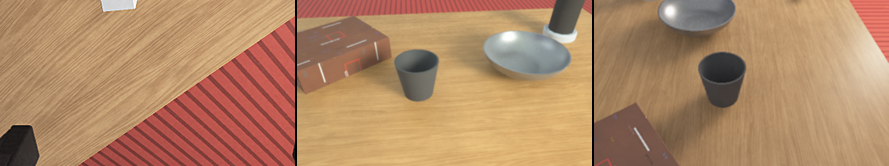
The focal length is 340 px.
Q: Range to the spot at (119, 112) (cm)? Round it. Spell it out.
A: forty-two centimetres
Q: Need depth of the spot at (54, 132) from the camera. Answer in cm. Round it. Spell it out.
A: forty-four centimetres
Q: Which one is farther, camera-wise: the spot at (287, 56) or the spot at (26, 33)?
A: the spot at (287, 56)
